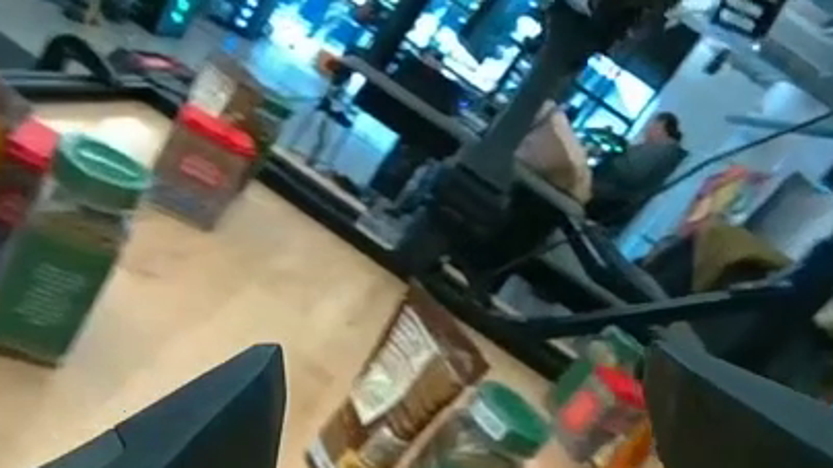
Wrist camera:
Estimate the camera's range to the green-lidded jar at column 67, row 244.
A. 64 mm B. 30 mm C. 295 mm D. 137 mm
C
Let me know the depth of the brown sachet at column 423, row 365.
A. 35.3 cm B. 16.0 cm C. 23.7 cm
A
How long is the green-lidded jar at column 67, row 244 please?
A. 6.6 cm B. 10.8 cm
B
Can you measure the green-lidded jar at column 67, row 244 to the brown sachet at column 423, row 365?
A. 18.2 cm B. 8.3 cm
A
